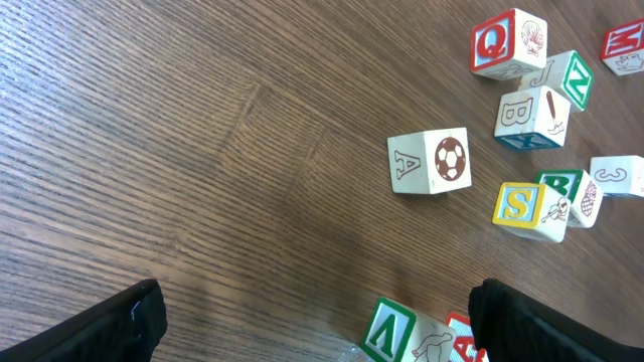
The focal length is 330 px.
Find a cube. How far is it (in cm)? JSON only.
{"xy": [429, 160], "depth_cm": 15.4}
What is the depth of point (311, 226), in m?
0.160
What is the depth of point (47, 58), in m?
0.114
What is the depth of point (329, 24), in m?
0.164
